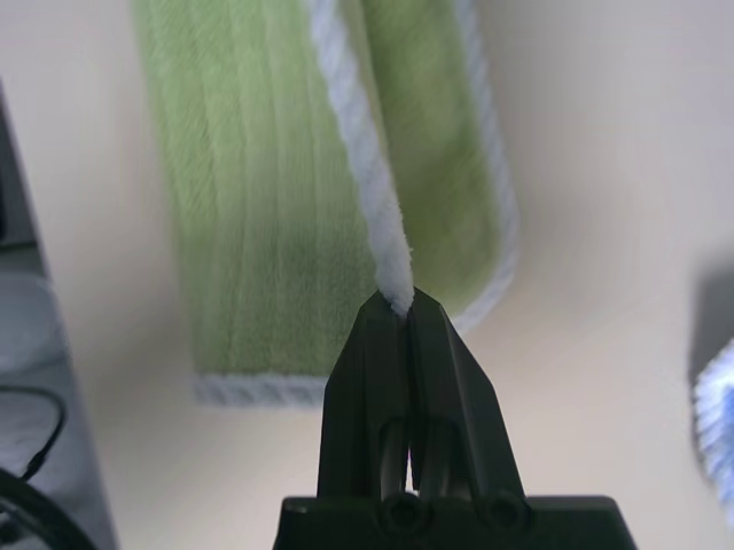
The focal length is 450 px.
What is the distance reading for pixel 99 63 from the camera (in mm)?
170

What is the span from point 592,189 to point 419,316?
0.338 ft

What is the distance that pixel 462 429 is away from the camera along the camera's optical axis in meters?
0.078

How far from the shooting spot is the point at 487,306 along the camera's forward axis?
0.173 metres

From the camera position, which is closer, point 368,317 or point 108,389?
point 368,317

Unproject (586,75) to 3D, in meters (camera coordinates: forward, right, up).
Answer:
(0.162, 0.082, 0.072)

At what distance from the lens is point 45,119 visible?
175 millimetres

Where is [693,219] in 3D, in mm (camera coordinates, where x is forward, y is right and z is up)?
(166, 124, 21)

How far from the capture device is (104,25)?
16.8 centimetres

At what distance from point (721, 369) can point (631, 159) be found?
84 mm

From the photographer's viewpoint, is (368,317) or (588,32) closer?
(368,317)

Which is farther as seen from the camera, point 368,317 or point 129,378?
point 129,378

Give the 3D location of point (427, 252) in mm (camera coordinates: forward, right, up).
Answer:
(172, 25, 8)

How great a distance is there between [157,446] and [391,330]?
141 millimetres

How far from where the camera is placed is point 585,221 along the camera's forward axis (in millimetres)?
169

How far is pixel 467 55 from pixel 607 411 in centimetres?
14.8

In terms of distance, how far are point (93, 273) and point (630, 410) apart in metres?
0.222

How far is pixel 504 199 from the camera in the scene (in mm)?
167

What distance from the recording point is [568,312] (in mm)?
174

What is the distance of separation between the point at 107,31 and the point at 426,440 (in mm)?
184

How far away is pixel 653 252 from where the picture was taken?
169 millimetres
